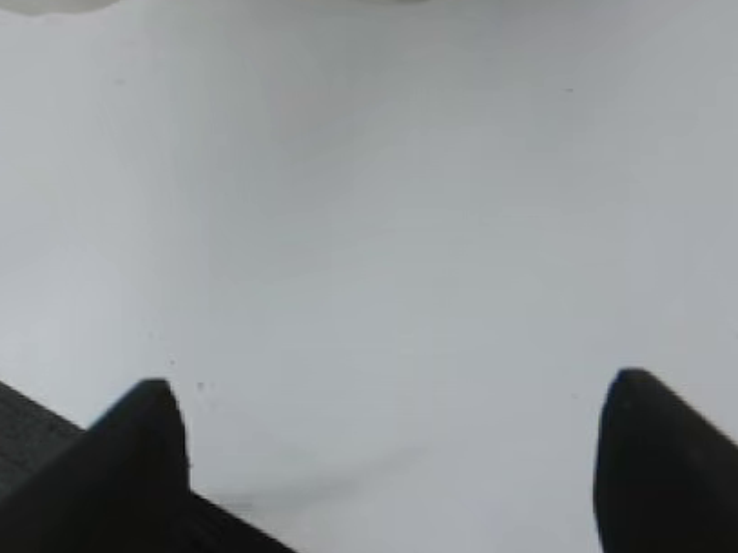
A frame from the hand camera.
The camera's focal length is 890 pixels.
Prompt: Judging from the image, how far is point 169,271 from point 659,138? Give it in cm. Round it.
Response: 16

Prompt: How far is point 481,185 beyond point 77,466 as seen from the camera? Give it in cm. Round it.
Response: 17

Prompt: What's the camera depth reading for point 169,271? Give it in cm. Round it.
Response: 30

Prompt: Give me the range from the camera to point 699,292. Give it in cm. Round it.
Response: 25

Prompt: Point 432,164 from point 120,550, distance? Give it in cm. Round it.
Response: 19

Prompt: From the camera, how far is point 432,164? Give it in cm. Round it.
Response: 27

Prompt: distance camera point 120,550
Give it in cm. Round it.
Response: 10

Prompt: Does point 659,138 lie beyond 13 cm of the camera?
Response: yes

